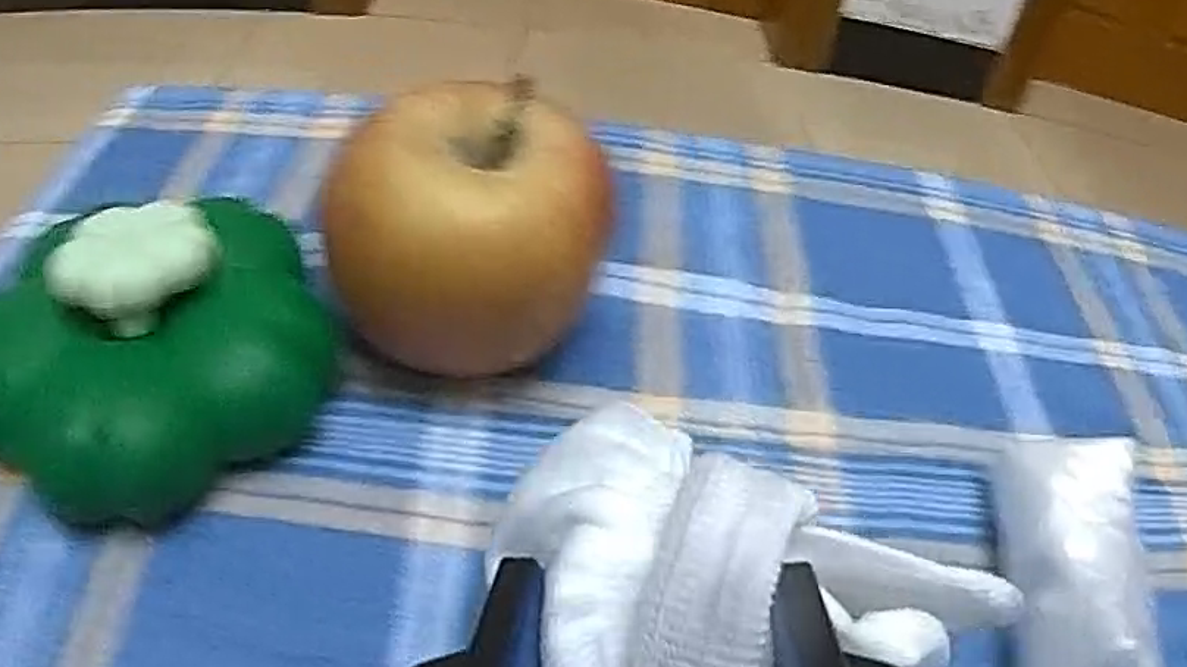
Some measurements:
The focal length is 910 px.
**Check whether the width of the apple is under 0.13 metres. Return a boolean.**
true

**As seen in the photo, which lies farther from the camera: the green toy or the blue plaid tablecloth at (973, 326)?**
blue plaid tablecloth

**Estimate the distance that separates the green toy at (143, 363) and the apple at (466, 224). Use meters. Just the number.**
0.075

